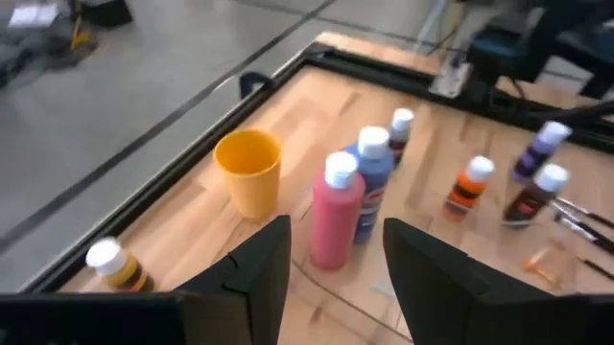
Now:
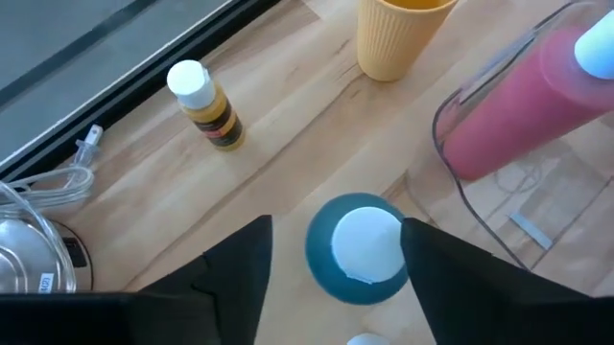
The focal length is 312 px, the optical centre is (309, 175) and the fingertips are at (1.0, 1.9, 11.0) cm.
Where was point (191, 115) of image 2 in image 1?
[108, 280]
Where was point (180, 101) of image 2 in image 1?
[98, 271]
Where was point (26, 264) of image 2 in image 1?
out of view
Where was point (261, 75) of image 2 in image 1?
[168, 237]
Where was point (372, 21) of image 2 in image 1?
[237, 186]
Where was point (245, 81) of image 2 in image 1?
[156, 245]
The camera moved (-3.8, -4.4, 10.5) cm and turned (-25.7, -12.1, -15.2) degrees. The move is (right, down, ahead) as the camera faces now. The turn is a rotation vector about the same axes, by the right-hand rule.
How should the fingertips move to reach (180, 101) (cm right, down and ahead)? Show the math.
Match in image 1: (98, 271)
Lens distortion: small, but the parallax is too slight for a reliable depth
Depth ≈ 21.2 cm
Right of the camera = (x - centre x) * depth / focal length = (180 - 309) * 21.2 / 312 = -8.8 cm
Down from the camera = (y - centre y) * depth / focal length = (101 - 175) * 21.2 / 312 = -5.0 cm
Offset = (right, down, depth) - fingertips = (-8.8, -5.0, 21.2) - (1.0, 1.9, 11.0) = (-9.8, -6.9, 10.2) cm
If I closed now, would that point be between the fingertips? no
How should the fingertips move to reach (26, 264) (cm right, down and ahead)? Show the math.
Match in image 1: out of view, so can't triangulate
Depth ≈ 23.5 cm
Right of the camera ≈ -21.7 cm
Down from the camera ≈ 6.8 cm
Offset = (right, down, depth) - fingertips = (-21.7, 6.8, 23.5) - (1.0, 1.9, 11.0) = (-22.7, 4.9, 12.5) cm
If I closed now, would that point be between the fingertips? no
